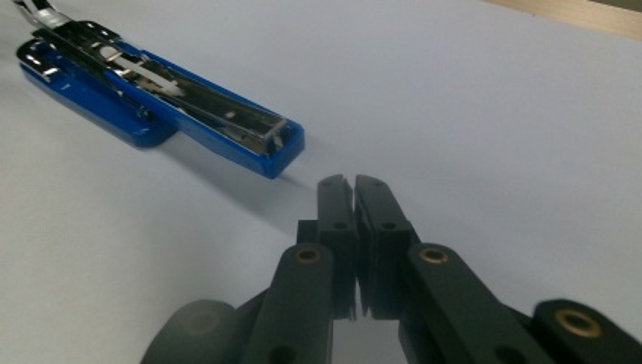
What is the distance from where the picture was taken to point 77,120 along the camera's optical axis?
0.19m

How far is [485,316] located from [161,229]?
137 mm

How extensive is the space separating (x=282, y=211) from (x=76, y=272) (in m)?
0.09

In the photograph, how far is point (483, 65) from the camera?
0.22 metres

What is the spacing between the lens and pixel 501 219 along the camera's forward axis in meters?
0.15

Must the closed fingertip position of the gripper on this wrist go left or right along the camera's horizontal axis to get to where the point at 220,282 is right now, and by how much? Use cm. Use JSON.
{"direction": "left", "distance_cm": 4.9}

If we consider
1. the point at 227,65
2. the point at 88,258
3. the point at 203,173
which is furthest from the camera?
the point at 227,65

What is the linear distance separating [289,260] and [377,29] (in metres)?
0.23

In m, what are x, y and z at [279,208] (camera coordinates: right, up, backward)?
(-0.019, -0.013, -0.153)

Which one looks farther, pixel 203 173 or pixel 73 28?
pixel 73 28

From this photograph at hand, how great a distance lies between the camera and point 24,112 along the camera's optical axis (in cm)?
19.5

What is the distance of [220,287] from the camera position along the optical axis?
0.432ft

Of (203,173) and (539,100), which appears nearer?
(203,173)

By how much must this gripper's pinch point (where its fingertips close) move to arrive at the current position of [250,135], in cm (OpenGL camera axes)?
(-3.6, 2.5, -1.8)

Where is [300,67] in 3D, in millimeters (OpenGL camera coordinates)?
(-13, 75, -218)

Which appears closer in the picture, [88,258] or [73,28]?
[88,258]

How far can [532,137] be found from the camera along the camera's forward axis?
17.9 cm

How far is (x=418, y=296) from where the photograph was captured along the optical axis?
61mm

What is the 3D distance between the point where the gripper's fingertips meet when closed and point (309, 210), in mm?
43

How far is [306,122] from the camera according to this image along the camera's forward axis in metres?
0.19

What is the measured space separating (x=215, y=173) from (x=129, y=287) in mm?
63

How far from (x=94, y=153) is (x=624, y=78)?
1.051 feet

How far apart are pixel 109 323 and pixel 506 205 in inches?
6.88

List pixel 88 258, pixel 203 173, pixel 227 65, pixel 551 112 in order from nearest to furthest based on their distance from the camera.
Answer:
pixel 88 258 < pixel 203 173 < pixel 551 112 < pixel 227 65

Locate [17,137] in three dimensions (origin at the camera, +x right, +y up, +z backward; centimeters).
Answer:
(-17.0, 2.5, -18.3)

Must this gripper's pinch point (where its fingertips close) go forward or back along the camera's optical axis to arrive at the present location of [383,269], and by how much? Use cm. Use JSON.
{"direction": "back", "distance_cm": 3.8}

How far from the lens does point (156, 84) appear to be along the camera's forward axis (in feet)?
0.52
